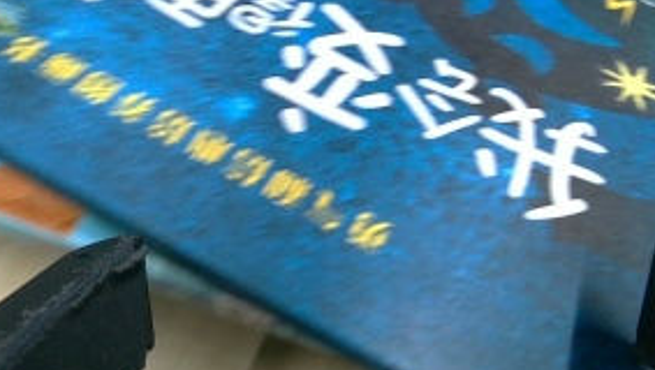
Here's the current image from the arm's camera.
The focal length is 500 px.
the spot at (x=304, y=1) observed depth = 14.1cm
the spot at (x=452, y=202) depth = 10.1cm
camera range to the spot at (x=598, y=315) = 9.0cm
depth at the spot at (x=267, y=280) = 8.8cm
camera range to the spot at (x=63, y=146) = 10.1cm
